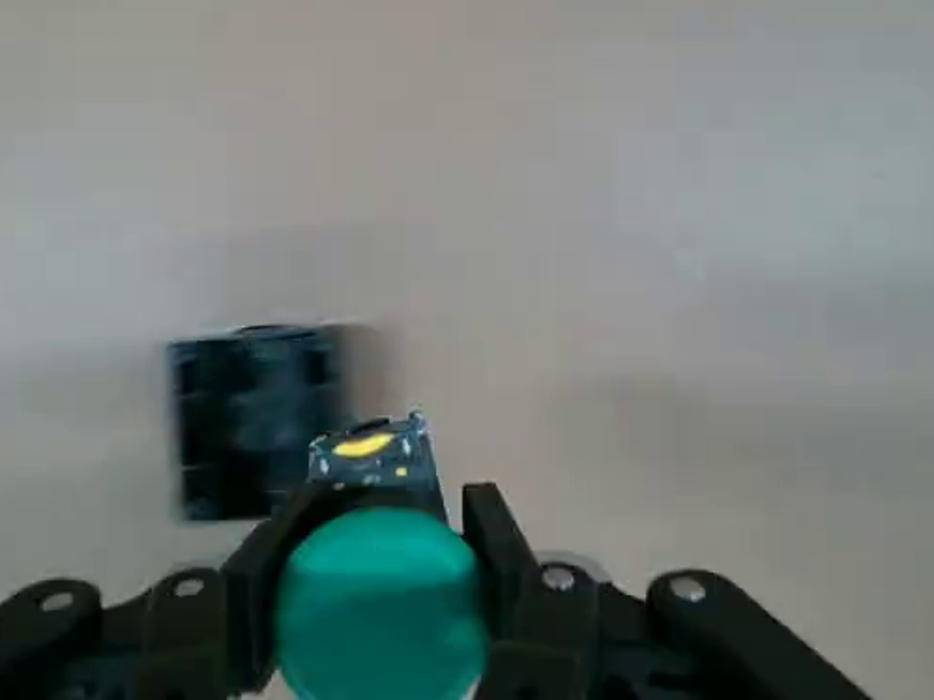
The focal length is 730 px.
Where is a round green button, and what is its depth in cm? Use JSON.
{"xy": [380, 614], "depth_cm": 12.4}
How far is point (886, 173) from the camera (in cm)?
31.7
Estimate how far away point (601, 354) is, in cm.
32.1
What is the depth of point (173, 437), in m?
0.332
